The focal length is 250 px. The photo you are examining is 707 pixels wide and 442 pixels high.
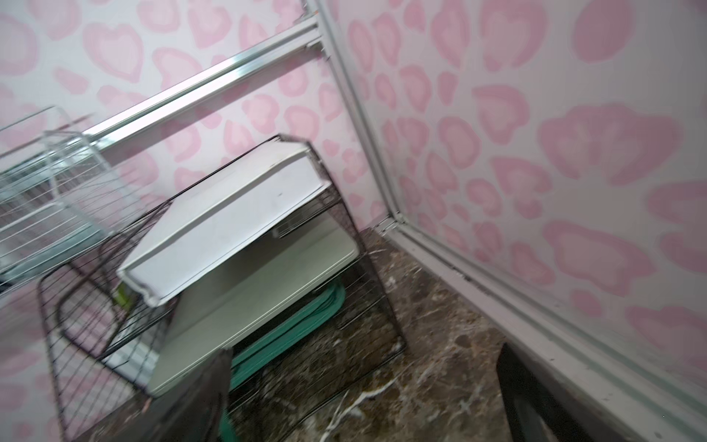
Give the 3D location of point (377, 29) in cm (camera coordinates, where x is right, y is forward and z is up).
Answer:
(3.8, 34.1, 24.7)

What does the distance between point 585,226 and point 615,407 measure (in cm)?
14.8

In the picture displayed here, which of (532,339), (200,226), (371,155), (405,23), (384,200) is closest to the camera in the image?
(200,226)

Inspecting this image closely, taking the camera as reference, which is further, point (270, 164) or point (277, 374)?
point (277, 374)

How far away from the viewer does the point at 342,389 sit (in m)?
0.310

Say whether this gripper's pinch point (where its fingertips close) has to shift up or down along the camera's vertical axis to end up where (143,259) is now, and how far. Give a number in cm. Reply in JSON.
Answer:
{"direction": "up", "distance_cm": 2.4}

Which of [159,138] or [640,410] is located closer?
[640,410]

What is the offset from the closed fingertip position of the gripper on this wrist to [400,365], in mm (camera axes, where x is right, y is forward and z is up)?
(56, 208, -112)

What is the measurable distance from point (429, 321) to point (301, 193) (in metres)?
0.232

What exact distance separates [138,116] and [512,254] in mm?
570

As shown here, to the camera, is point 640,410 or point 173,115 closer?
point 640,410

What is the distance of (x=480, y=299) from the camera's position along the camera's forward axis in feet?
1.083

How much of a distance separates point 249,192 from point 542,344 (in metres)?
0.327

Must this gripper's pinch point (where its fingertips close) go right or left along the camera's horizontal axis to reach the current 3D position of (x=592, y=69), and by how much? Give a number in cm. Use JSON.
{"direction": "right", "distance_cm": 16.9}

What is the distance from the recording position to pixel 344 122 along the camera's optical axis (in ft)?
1.647

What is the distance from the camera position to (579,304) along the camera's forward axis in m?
0.289

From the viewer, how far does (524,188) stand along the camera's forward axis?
0.917ft

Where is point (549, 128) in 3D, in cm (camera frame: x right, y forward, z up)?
(18.1, 22.4, 7.9)

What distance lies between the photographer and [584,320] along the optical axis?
28.1 cm

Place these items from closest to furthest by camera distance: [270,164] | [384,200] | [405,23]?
[270,164]
[405,23]
[384,200]

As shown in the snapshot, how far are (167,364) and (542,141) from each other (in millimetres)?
396

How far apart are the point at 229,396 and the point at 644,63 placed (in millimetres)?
283

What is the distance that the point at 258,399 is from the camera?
35.2cm

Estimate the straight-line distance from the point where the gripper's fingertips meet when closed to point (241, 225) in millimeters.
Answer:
165

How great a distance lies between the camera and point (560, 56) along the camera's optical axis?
0.620 feet

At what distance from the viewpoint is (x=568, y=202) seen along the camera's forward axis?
24.7 cm

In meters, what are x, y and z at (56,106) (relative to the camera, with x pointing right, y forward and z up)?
(-0.410, 0.346, 0.150)
